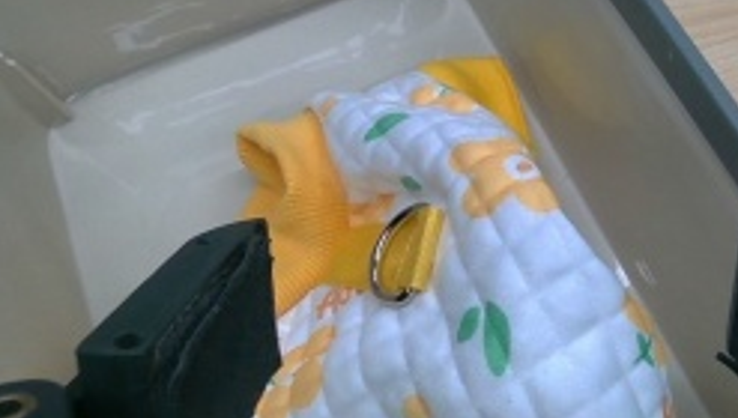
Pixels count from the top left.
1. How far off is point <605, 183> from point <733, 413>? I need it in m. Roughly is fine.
around 0.08 metres
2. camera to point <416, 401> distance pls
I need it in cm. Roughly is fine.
around 13 centimetres
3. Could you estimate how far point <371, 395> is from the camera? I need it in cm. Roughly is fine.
around 14 centimetres
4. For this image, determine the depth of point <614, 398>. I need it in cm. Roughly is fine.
around 12 centimetres
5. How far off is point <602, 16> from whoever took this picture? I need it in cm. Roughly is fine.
around 18 centimetres
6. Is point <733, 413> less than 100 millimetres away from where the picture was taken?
no
